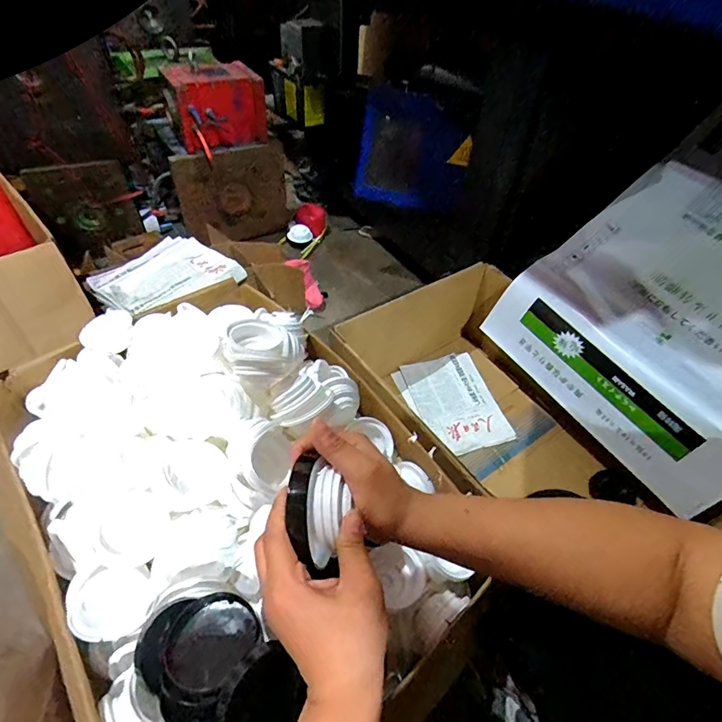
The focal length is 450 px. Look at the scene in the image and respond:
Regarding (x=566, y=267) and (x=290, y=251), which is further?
(x=290, y=251)

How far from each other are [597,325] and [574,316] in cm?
5.1

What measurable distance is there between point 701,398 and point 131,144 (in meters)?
1.606

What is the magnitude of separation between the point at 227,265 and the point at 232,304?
314mm

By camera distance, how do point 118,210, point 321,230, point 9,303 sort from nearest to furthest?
point 9,303 < point 118,210 < point 321,230

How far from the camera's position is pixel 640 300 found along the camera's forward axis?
0.997 m

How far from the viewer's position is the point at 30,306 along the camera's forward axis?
0.855 m

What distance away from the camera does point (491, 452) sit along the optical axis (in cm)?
99.6

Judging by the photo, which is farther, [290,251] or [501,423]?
[290,251]

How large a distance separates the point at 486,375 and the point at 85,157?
124.8 cm

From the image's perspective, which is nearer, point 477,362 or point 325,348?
point 325,348

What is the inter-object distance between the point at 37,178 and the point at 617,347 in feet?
4.771

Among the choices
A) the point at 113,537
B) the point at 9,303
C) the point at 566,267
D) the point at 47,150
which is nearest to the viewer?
the point at 113,537

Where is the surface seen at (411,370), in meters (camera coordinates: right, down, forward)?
(0.129, 0.025, 1.129)

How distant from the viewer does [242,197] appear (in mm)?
1322

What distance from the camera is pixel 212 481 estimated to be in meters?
0.548

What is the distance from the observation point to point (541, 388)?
1.064 meters

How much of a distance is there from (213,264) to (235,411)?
0.613 metres

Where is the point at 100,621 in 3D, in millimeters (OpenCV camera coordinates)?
(-282, 283, 483)

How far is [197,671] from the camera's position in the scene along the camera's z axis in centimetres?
41.5

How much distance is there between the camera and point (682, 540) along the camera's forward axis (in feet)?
1.065

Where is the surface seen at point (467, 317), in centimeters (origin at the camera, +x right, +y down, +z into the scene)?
(28.9, -11.8, 120.7)

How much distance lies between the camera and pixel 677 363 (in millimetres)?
888
